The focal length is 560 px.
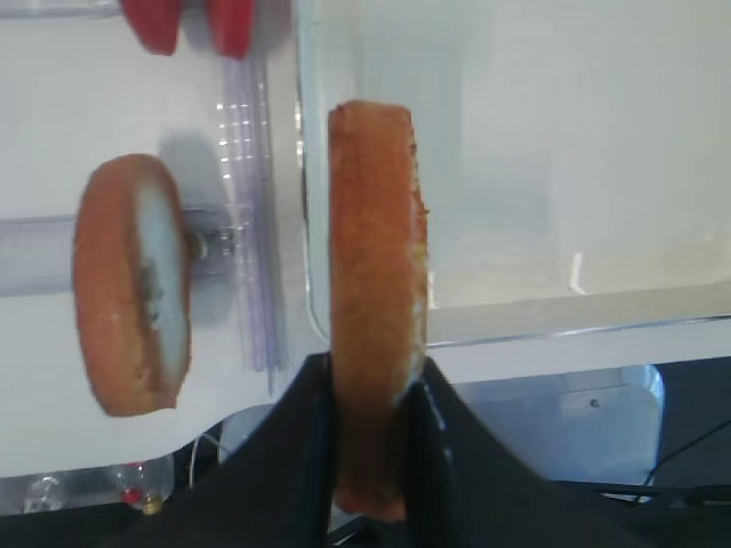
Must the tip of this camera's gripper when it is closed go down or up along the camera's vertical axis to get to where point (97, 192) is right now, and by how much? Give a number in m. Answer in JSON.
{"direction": "up", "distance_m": 0.045}

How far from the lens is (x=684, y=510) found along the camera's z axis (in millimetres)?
465

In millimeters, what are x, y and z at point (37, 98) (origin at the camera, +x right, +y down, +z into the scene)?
(-139, -63, 238)

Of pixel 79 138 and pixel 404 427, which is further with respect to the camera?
pixel 79 138

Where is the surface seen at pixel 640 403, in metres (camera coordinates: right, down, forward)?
(0.290, 0.164, 0.598)

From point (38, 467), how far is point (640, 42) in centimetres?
35.8

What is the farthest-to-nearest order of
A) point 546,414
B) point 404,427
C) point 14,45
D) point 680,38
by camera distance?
point 546,414
point 680,38
point 14,45
point 404,427

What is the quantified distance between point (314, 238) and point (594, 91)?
0.496 feet

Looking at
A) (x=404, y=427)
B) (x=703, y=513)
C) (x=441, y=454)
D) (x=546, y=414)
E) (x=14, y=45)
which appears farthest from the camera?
(x=546, y=414)

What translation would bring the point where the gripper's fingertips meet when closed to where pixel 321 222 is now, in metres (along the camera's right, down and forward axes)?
(-0.023, -0.041, 0.145)

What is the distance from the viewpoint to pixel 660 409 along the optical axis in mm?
604

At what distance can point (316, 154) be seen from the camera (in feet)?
0.849

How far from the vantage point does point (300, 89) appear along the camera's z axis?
248 millimetres

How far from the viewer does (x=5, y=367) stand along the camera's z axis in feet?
0.870

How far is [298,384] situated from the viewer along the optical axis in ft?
0.332

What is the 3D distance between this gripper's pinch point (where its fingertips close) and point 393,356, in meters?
0.030

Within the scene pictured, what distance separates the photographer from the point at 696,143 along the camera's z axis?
28.5 cm

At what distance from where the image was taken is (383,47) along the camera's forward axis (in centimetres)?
25.2

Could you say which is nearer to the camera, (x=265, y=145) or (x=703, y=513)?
(x=265, y=145)

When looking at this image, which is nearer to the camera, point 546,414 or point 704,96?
point 704,96

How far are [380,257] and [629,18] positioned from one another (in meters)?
0.236

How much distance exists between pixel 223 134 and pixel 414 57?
0.305ft

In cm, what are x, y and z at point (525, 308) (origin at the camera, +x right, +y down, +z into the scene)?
(8.3, 3.1, 29.2)

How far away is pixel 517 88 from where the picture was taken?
0.265 metres

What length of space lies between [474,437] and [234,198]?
20.0cm

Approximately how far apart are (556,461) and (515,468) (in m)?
0.595

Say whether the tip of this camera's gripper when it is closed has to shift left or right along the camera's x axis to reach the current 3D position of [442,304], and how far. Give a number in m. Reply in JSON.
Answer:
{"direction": "right", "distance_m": 0.038}
